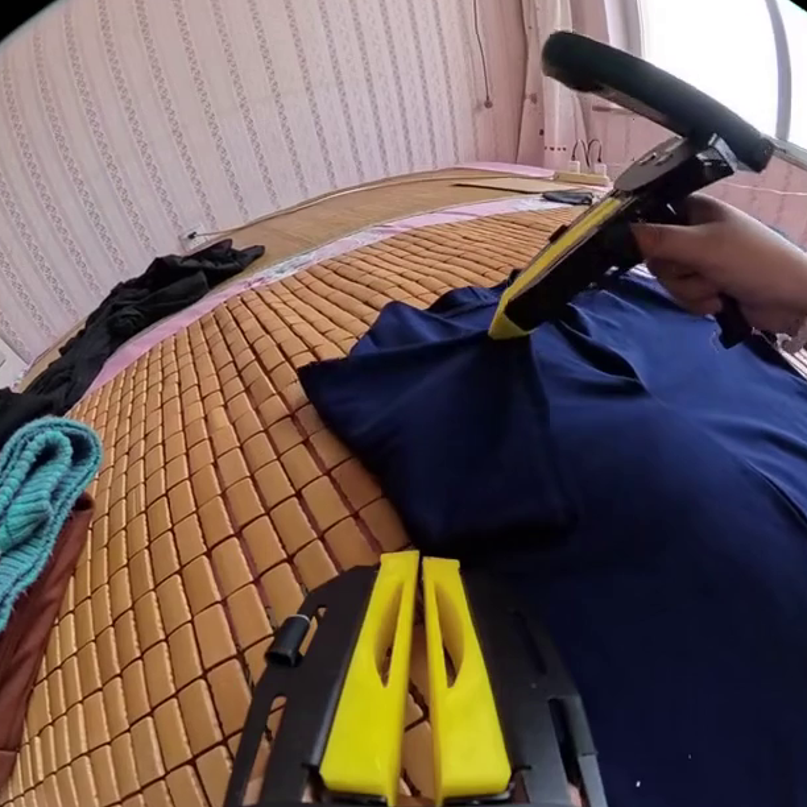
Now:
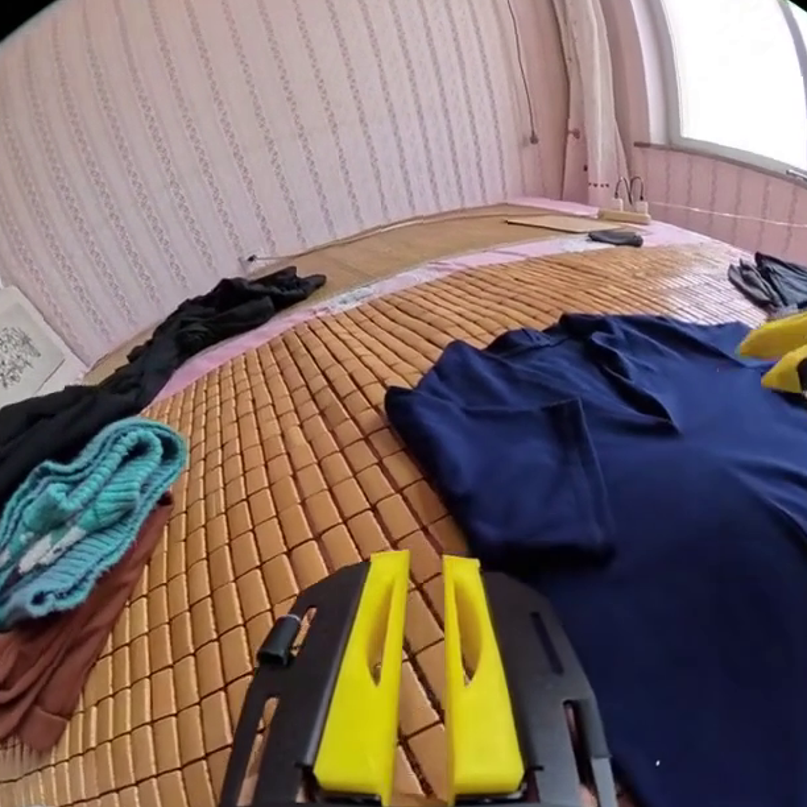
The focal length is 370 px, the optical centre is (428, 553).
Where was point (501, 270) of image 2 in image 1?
[449, 230]
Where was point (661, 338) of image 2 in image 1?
[622, 293]
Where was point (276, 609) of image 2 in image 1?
[196, 620]
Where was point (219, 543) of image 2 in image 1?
[139, 547]
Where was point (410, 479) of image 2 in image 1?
[339, 458]
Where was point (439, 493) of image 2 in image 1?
[373, 472]
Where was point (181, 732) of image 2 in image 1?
[116, 762]
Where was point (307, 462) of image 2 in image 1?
[230, 446]
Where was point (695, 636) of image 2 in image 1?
[676, 628]
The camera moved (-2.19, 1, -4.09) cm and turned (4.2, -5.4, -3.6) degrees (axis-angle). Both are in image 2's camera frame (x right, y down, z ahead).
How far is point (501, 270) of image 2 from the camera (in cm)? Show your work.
In image 1: (449, 230)
Lens distortion: too large to triangulate
Estimated depth ≈ 67.7 cm
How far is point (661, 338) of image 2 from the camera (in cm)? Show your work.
In image 1: (622, 293)
Lens distortion: too large to triangulate
Estimated depth ≈ 42.7 cm
